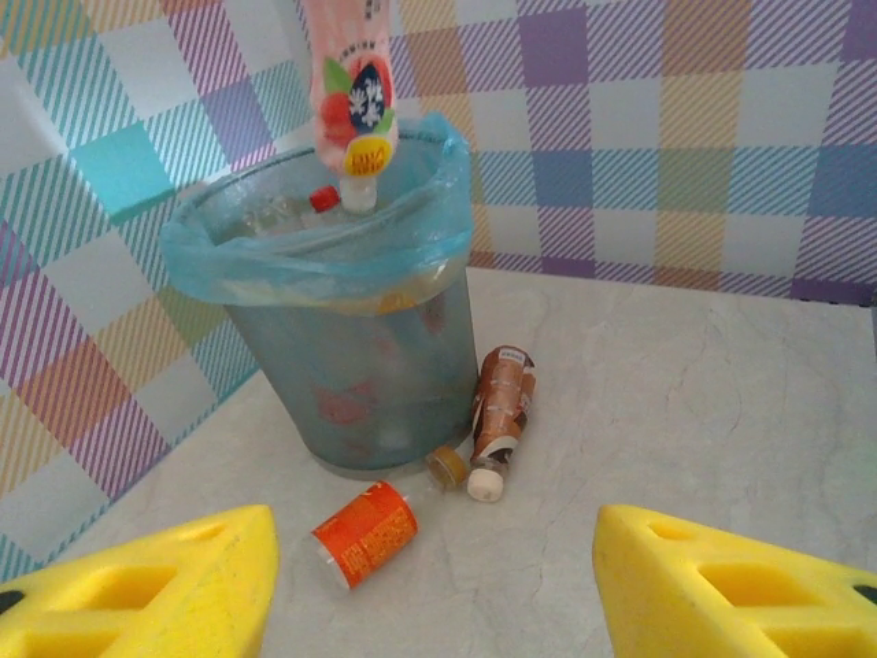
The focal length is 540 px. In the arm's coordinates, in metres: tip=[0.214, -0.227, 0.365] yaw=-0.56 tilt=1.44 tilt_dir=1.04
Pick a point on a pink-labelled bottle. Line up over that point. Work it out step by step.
Pink-labelled bottle: pixel (351, 82)
Going straight down, the gripper lands: below the image
Offset right in the image ~ -0.050 m
Offset up in the image ~ 0.339 m
Image right, in the arm's axes = (cos(yaw), sin(yaw)) = (cos(-0.56), sin(-0.56)) = (0.847, -0.531)
Image up, in the arm's axes = (-sin(yaw), cos(yaw)) = (0.531, 0.847)
Move = offset right * image right + offset up * image up = -0.050 * (0.847, -0.531) + 0.339 * (0.531, 0.847) = (0.138, 0.314) m
New position = tip + move = (0.214, -0.227) + (0.138, 0.314) = (0.352, 0.087) m
Length of the move = sqrt(0.138**2 + 0.314**2) = 0.343 m
Lined up before the move (within 0.02 m)? 0.343 >= 0.02, so no
